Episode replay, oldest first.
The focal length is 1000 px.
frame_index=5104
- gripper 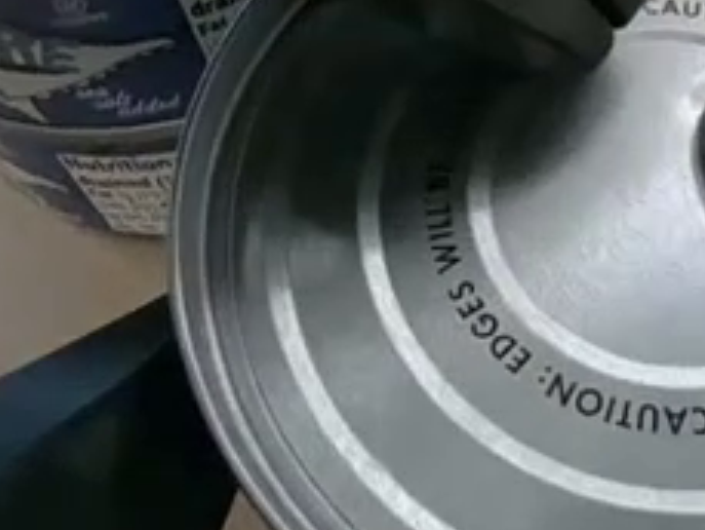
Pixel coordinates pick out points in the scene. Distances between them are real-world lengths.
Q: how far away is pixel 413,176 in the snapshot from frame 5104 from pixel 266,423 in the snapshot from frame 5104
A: 1 inch.
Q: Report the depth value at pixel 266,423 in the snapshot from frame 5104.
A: 3 inches.
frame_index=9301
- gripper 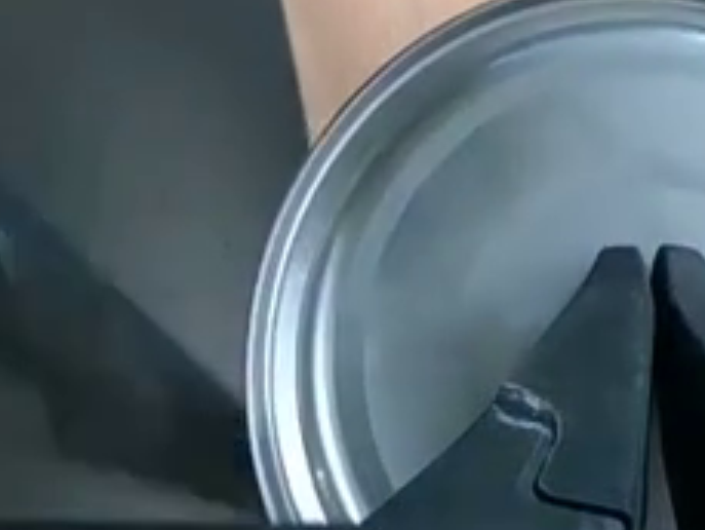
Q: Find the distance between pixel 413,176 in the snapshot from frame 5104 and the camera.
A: 4 inches.
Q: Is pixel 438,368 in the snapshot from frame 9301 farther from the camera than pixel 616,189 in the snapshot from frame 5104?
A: Yes.
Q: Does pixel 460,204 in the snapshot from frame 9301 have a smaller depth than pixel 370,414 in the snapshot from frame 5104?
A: No.
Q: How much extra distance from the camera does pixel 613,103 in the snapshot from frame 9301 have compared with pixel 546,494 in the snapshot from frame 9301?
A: 2 inches.
